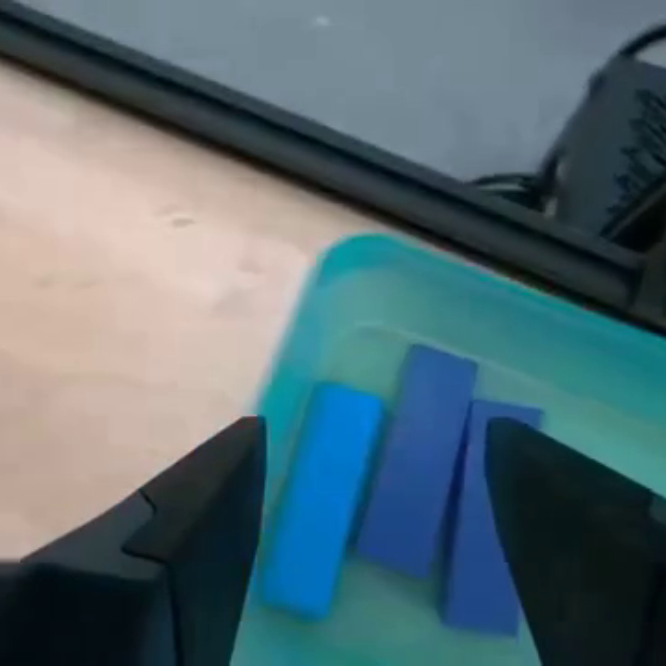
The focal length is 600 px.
Give me a length estimate for the blue bar at (330,465).
Options: 13 cm | 4 cm | 7 cm | 2 cm
7 cm
Can you tell whether the blue bar at (330,465) is broader than 0.99 cm?
Options: No | Yes
Yes
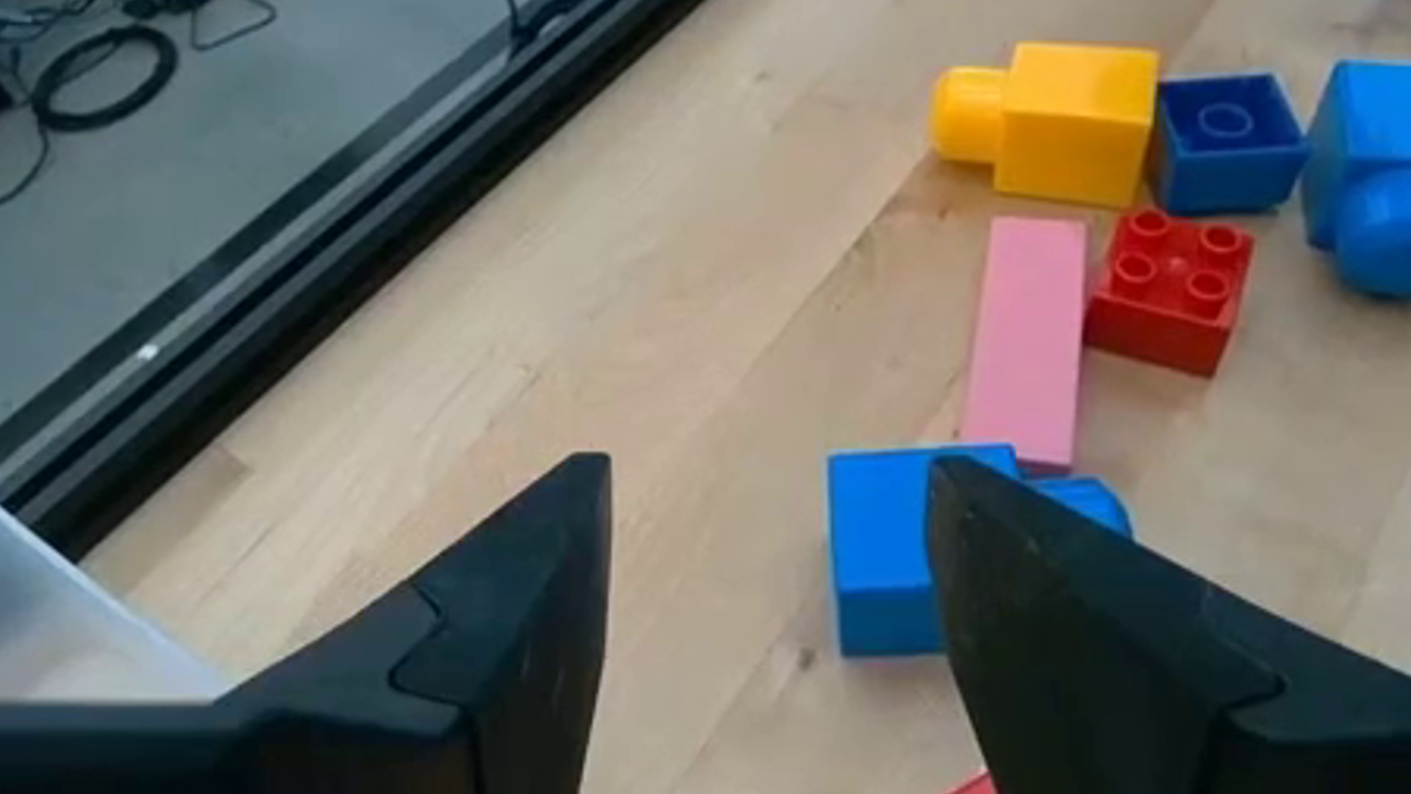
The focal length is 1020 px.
Can you tell whether the small red block at (1177,265) is broader than 7 cm?
Options: No | Yes
No
